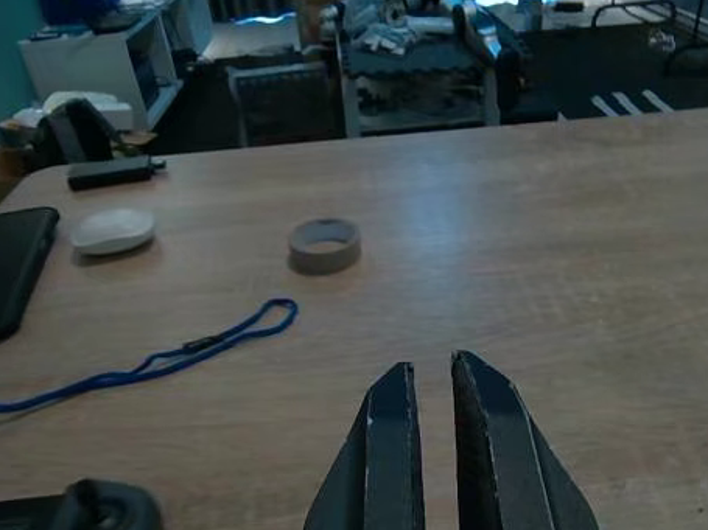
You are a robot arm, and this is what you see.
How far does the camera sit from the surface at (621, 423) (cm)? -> 30.2 centimeters.
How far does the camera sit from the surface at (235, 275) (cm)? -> 45.1 centimeters.
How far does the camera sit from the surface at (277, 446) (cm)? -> 31.0 centimeters.
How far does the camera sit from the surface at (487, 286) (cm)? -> 41.2 centimeters.
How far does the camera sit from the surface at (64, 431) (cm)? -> 33.4 centimeters.
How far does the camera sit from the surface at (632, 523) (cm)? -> 25.5 centimeters.
